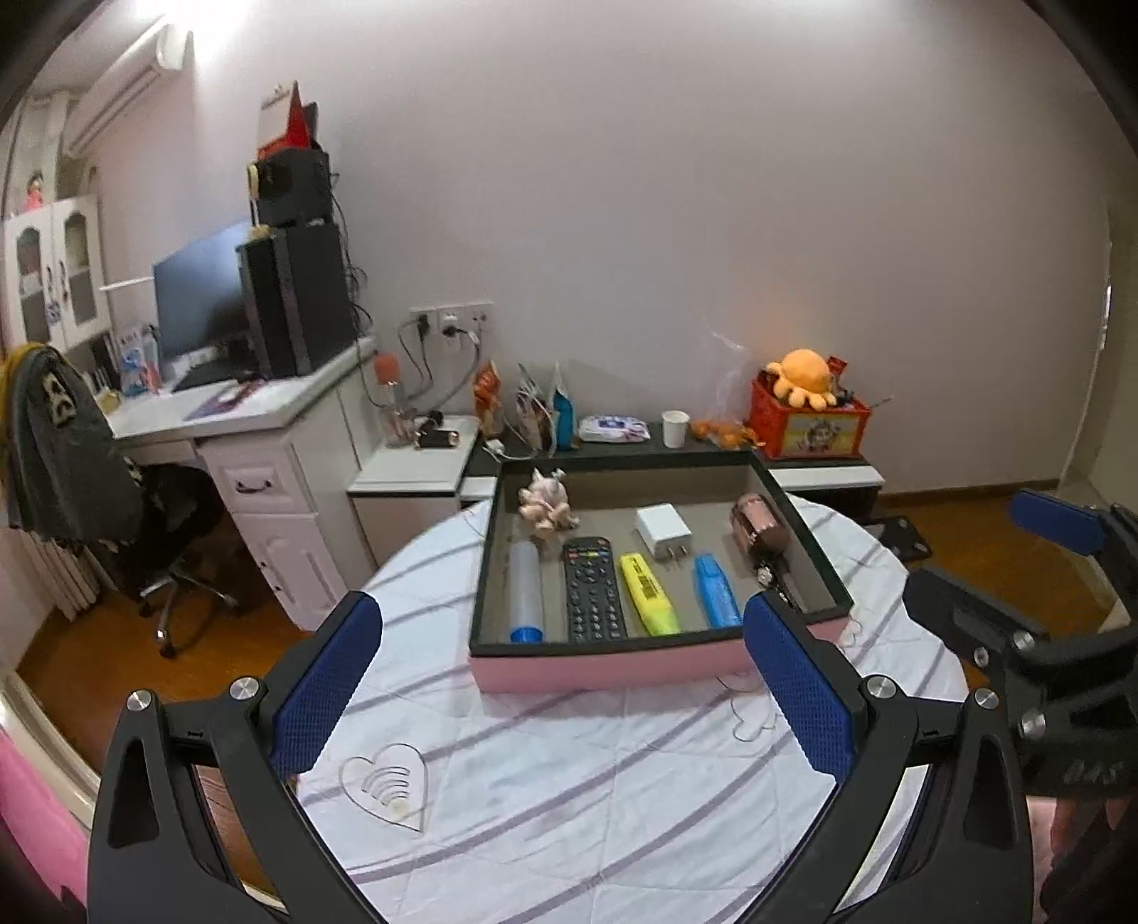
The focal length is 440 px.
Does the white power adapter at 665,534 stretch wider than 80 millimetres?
nope
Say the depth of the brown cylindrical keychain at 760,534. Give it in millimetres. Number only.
362
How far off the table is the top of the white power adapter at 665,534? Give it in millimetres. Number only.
24
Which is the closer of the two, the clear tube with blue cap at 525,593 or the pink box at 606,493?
clear tube with blue cap
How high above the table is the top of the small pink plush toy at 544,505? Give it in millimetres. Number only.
49
